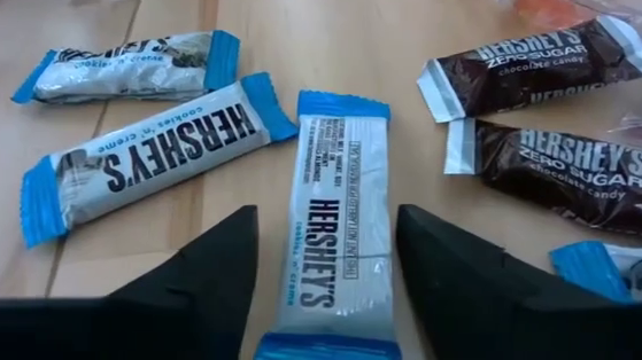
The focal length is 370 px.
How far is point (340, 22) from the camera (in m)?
0.173
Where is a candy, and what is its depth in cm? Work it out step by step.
Location: (87, 180)
Opposite edges: (21, 209), (276, 100)
Apparent size = √((276 − 21)² + (209 − 100)²) = 277 px
Real size ≈ 9.1 cm
Depth = focal length × real size / apparent size = 370 × 9.1 / 277 = 12.2 cm
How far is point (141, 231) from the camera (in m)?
0.117
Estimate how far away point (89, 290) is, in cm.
10.7
